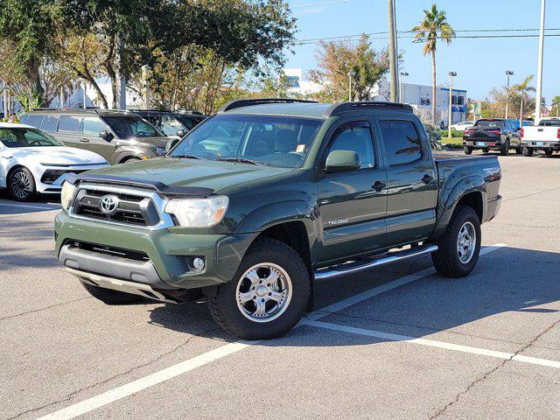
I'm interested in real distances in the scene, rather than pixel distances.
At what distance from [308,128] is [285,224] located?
105cm

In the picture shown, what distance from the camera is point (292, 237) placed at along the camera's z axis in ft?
20.0

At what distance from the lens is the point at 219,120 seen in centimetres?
721

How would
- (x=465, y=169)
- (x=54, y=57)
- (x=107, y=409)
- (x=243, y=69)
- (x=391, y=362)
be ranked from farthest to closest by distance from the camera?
(x=243, y=69), (x=54, y=57), (x=465, y=169), (x=391, y=362), (x=107, y=409)

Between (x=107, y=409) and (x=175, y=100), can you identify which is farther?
(x=175, y=100)

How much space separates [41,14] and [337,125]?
1760cm

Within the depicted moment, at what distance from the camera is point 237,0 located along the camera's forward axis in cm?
2958

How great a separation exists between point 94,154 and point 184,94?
20.9m

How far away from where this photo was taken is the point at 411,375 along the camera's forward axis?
5.00 metres

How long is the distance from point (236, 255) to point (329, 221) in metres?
1.16

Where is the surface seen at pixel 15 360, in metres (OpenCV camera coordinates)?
(-1.89, 1.07, 5.22)

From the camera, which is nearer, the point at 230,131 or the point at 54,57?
the point at 230,131

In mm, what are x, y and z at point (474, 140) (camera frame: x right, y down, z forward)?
(9241, -3302, 34656)

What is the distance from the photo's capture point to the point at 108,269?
18.1 ft

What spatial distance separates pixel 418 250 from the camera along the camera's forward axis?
7430 mm

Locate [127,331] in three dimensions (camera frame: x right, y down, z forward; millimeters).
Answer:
(-1240, 984, 5930)

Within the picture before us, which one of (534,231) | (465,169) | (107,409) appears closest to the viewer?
(107,409)

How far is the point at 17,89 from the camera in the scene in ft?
179

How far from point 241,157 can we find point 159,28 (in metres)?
19.8

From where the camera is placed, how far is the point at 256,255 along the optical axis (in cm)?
559

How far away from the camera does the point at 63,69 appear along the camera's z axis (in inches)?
1799

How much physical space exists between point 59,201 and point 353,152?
998 cm
